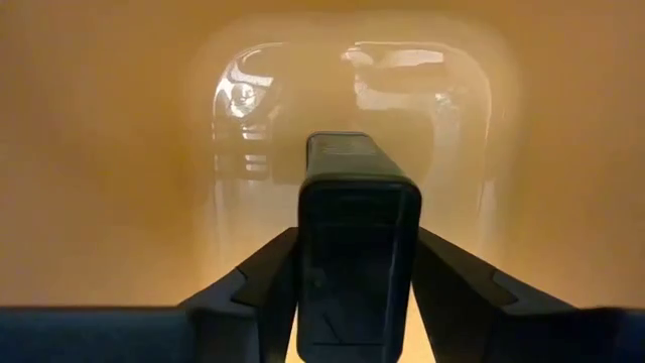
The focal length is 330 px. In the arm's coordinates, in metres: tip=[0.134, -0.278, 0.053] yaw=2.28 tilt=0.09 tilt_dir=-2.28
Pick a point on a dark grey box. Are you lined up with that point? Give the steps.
Dark grey box: pixel (355, 242)
Where the gripper would land: (355, 238)
Error right in the picture ≈ -0.002 m
Error up in the picture ≈ 0.010 m
Picture right, in the arm's axes = (cos(yaw), sin(yaw)) = (cos(2.28), sin(2.28)) = (-0.651, 0.759)
Picture up, in the arm's axes = (-sin(yaw), cos(yaw)) = (-0.759, -0.651)
Move = error right · picture right + error up · picture up = -0.002 · (-0.651, 0.759) + 0.010 · (-0.759, -0.651) = (-0.006, -0.008) m
New position = tip + move = (0.134, -0.278) + (-0.006, -0.008) = (0.128, -0.286) m
Length of the move = √((-0.006)² + (-0.008)²) = 0.010 m
Lined up (within 0.02 m)? 0.010 < 0.02, so yes
